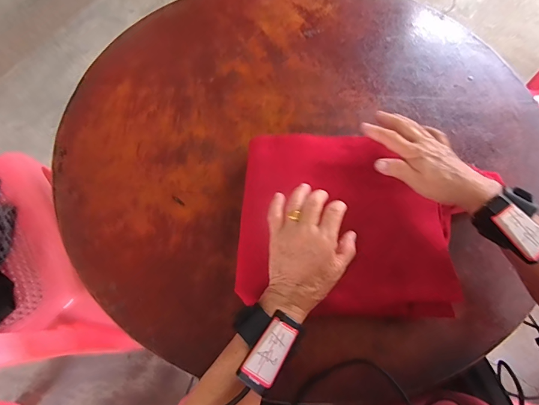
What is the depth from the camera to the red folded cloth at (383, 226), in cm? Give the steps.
Edges: (241, 211), (458, 211)
Real size across the line of sight ≈ 28.7 cm
Size in pixels = 458 − 241 = 217 px
Focal length ≈ 340 px
Distance = focal length × real size / size in pixels = 340 × 28.7 / 217 = 45.0 cm
